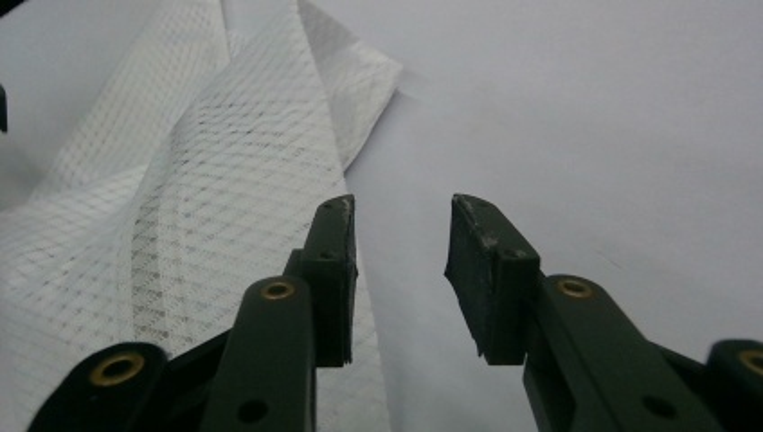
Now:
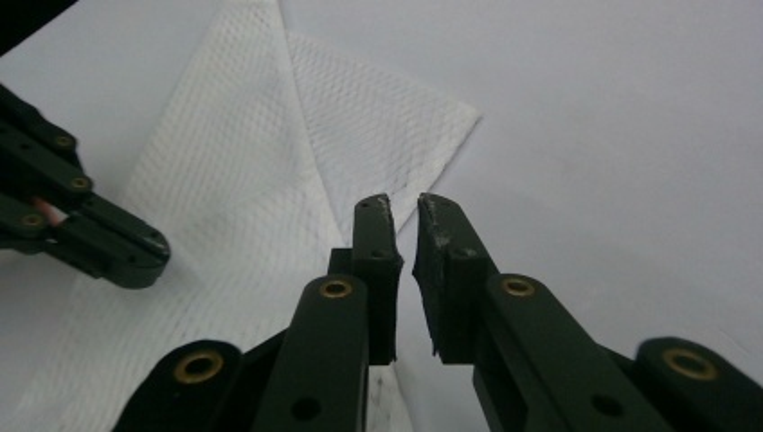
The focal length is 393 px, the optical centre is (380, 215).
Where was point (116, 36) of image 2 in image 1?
[55, 39]
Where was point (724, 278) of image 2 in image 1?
[601, 209]
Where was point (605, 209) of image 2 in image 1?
[505, 161]
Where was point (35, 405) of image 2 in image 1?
out of view
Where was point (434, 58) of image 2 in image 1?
[359, 44]
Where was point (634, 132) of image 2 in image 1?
[530, 96]
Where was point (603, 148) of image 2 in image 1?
[505, 111]
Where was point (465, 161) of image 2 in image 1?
[384, 129]
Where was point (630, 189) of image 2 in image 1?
[526, 143]
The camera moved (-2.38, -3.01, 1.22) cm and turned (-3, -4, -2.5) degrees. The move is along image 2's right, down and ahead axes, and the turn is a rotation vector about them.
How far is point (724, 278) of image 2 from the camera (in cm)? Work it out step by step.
Same point in image 1: (601, 209)
Lens distortion: small
Without the rotation = (601, 209) rotated by (3, 4, 2.5) degrees = (640, 198)
Disparity in x = 640 - 724 = -84 px
Pixels from centre = 640 - 380 = 260 px
Depth = (focal length * move right - pixels from centre * move ahead) / disparity = (393 * (-2.38) - 260 * 1.22) / (-84) = (-935.34 - 317.2) / (-84) = -1252.54 / (-84) = 14.9 cm
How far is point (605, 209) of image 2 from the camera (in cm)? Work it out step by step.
Same point in image 1: (505, 161)
Lens distortion: small
Without the rotation = (505, 161) rotated by (3, 4, 2.5) degrees = (540, 145)
Disparity in x = 540 - 605 = -65 px
Pixels from centre = 540 - 380 = 160 px
Depth = (focal length * move right - pixels from centre * move ahead) / disparity = (393 * (-2.38) - 160 * 1.22) / (-65) = (-935.34 - 195.2) / (-65) = -1130.54 / (-65) = 17.4 cm
